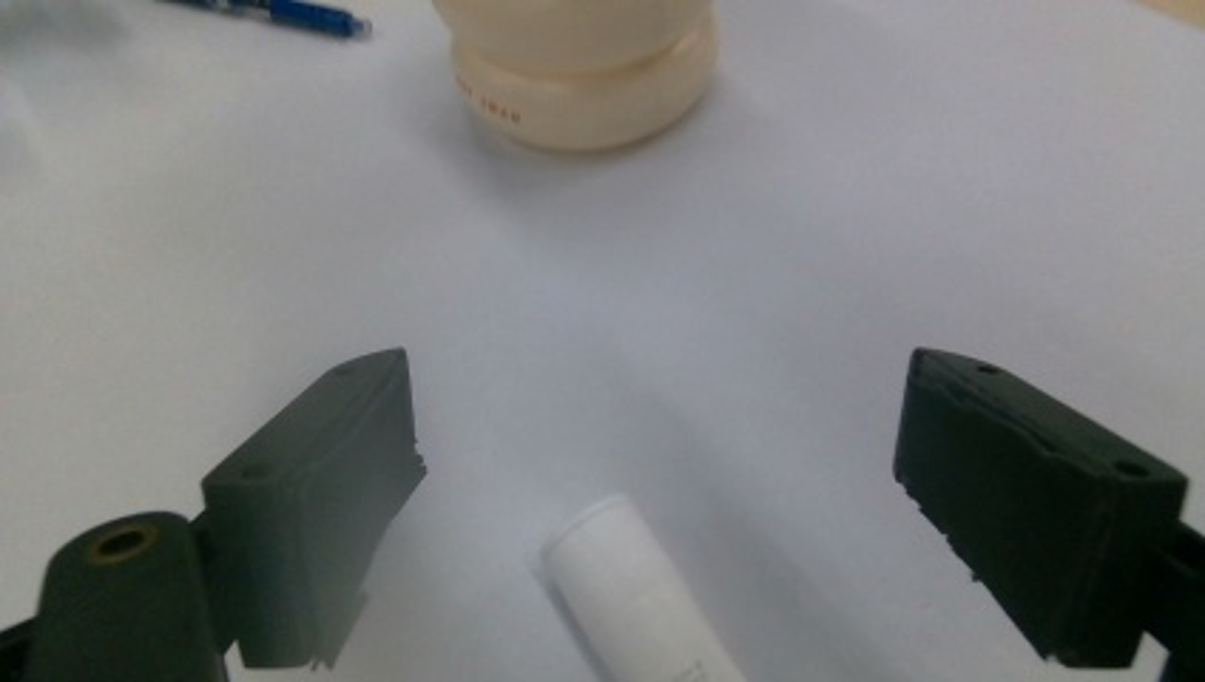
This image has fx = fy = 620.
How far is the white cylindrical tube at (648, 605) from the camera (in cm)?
14.5
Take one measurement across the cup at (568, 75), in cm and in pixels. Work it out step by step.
Real size ≈ 9.2 cm
Edge pixels: (456, 75), (711, 75)
Size in the image = 711 − 456 = 255 px
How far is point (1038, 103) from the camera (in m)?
0.23
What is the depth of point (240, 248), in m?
0.22
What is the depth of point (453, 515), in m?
0.16
